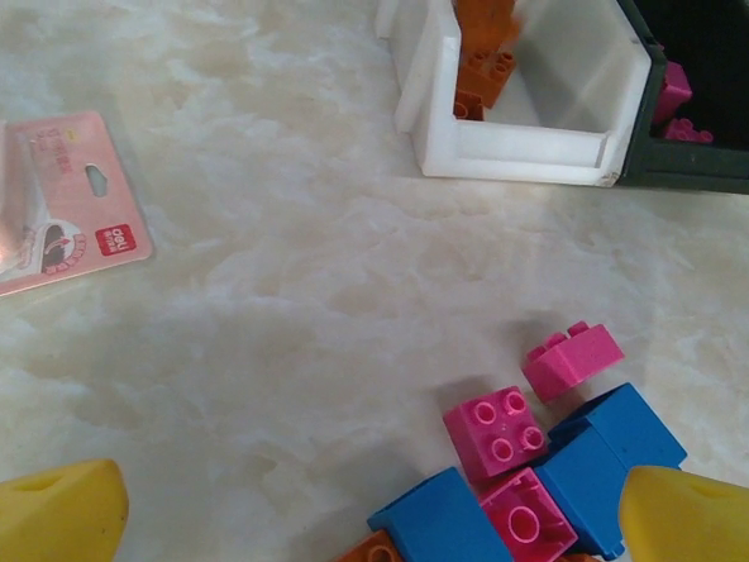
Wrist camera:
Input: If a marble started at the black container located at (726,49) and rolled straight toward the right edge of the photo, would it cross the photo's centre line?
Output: no
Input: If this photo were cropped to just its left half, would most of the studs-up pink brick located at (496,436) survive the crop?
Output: no
